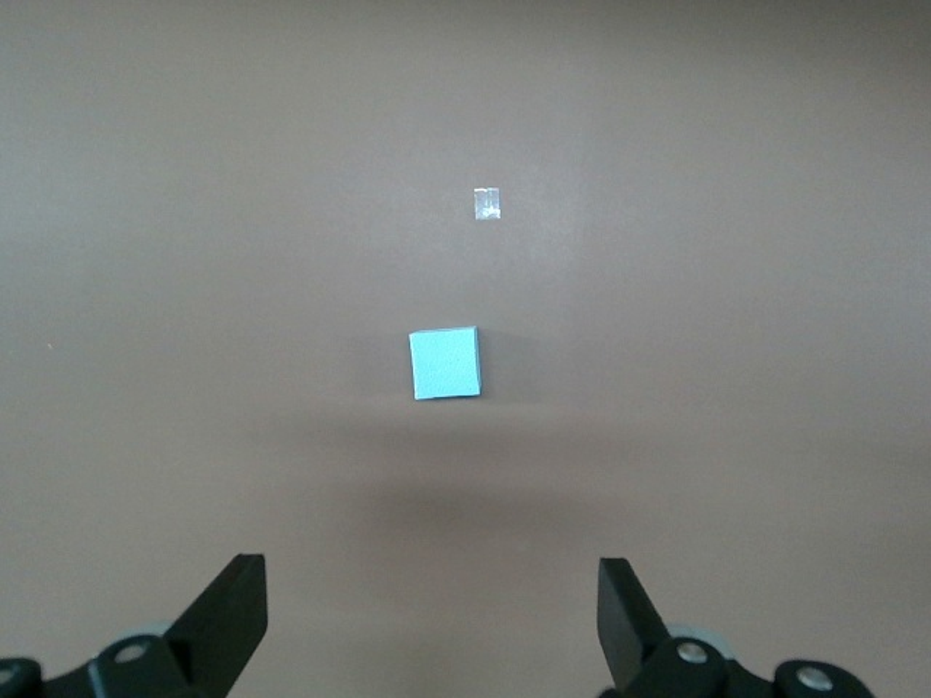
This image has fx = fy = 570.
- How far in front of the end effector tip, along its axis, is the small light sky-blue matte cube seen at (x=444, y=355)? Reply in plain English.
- Along where the gripper points, the separation between its tips and the small light sky-blue matte cube seen at (x=444, y=355) is 353 mm.
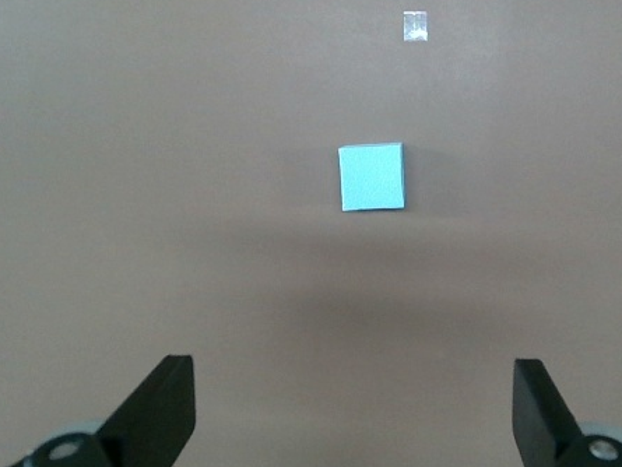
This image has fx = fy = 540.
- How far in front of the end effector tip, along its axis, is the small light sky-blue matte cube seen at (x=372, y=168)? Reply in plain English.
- Along where the gripper points, the separation between its tips and the small light sky-blue matte cube seen at (x=372, y=168) is 357 mm.
